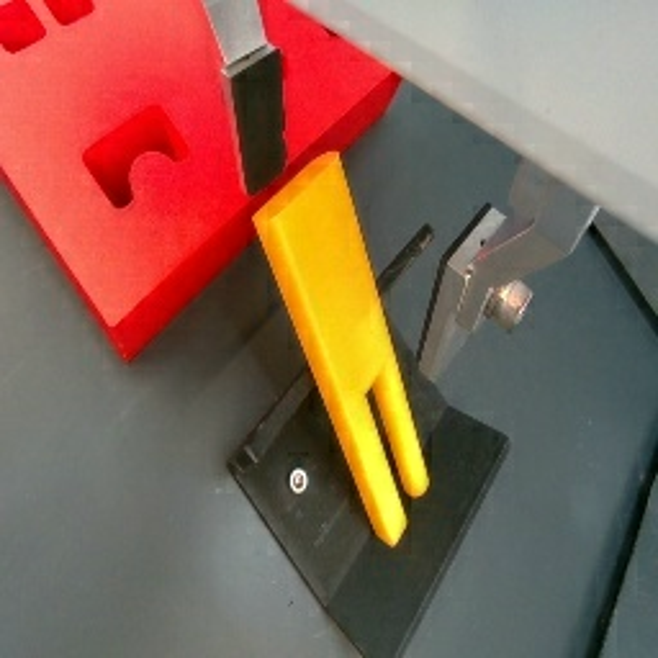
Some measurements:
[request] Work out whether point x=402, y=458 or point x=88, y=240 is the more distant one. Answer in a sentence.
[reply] Of point x=402, y=458 and point x=88, y=240, the one with the larger depth is point x=402, y=458.
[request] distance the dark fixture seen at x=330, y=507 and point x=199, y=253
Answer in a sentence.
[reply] The real-world distance between the dark fixture seen at x=330, y=507 and point x=199, y=253 is approximately 122 mm.
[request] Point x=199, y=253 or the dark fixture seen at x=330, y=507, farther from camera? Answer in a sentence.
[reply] Of point x=199, y=253 and the dark fixture seen at x=330, y=507, the one farther from the camera is the dark fixture seen at x=330, y=507.
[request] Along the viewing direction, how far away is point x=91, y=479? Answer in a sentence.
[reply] In this image, the depth of point x=91, y=479 is roughly 192 mm.
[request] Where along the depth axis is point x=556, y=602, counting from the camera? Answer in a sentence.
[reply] From the lens, point x=556, y=602 is about 259 mm away.
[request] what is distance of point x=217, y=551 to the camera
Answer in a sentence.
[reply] In camera coordinates, point x=217, y=551 has a depth of 203 mm.
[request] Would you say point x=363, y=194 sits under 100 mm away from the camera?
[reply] No.
